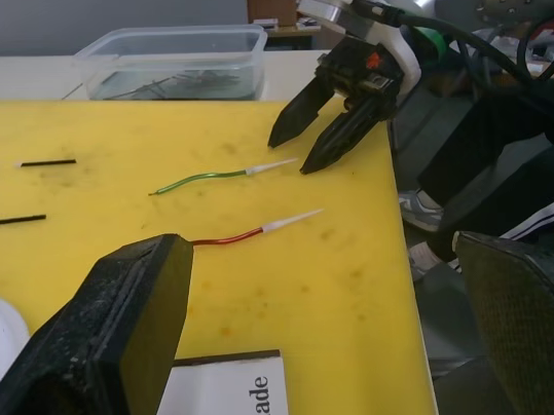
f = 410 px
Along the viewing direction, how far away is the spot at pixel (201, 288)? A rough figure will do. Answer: approx. 9 inches
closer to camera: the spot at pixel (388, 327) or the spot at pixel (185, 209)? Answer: the spot at pixel (388, 327)
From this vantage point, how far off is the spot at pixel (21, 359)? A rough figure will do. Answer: approx. 2 inches
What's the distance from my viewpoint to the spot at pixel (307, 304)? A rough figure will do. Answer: approx. 8 inches
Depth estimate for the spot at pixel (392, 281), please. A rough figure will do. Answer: approx. 9 inches
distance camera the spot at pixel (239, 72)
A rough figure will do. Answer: approx. 17 inches
